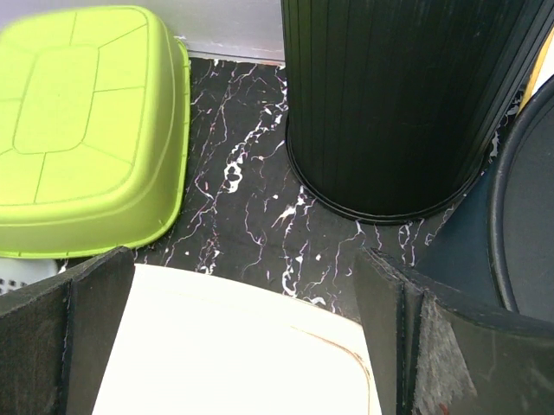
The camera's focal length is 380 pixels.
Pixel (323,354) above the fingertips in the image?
Nope.

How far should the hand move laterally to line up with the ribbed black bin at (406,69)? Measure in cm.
For the ribbed black bin at (406,69): 9.8 cm to the right.

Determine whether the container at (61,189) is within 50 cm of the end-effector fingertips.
yep

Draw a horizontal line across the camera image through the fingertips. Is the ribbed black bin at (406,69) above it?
Yep.

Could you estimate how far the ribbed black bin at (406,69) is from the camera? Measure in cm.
The ribbed black bin at (406,69) sits about 22.7 cm away.

